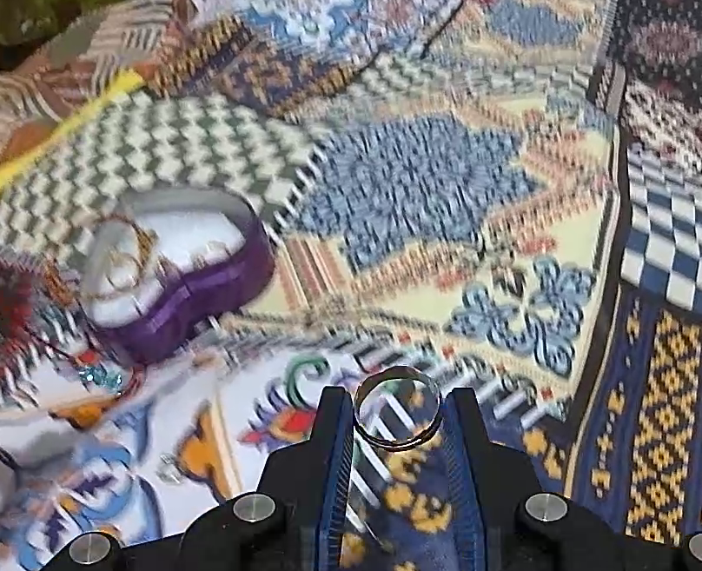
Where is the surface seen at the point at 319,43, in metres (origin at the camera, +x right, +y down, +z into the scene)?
(-0.034, -0.234, 0.485)

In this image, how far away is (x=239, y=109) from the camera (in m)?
0.39

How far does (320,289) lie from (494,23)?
1.474ft

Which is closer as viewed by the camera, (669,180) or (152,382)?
(152,382)

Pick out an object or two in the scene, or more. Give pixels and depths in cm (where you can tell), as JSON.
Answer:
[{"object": "patchwork bedspread", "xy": [668, 256], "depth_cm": 21.7}, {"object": "silver ring", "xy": [399, 401]}]

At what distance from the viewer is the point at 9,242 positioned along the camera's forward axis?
33.1 centimetres

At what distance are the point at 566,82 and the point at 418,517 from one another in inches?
12.84

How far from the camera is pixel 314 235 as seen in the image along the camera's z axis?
0.28m

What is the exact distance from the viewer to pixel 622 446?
17.5cm

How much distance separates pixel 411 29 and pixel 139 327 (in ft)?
1.38

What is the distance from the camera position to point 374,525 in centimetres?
15.7

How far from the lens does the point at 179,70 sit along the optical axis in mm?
442

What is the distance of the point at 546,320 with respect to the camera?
0.663 ft

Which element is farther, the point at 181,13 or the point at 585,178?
the point at 181,13

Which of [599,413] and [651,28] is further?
[651,28]

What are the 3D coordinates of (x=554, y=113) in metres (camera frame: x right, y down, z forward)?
(0.128, -0.110, 0.312)

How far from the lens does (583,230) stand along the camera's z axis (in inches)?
8.77

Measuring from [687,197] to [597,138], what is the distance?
6.4cm
